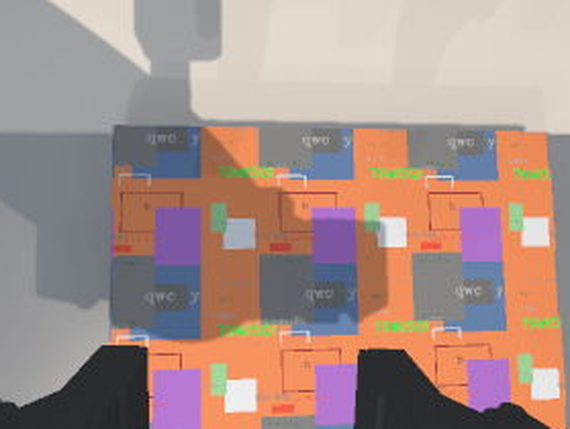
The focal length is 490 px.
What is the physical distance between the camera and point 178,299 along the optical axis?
173mm

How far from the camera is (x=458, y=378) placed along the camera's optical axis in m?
0.185

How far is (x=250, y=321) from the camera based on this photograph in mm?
176

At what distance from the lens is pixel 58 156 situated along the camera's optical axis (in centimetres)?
18.4

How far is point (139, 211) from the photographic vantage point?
174 millimetres

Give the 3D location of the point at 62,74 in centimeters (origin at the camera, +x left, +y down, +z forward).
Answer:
(8.7, -5.4, 18.8)

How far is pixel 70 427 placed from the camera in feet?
0.268

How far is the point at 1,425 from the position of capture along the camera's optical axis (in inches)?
3.39

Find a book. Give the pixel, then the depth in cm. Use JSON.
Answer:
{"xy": [282, 325], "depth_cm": 17.7}

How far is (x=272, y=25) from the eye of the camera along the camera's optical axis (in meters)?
0.202
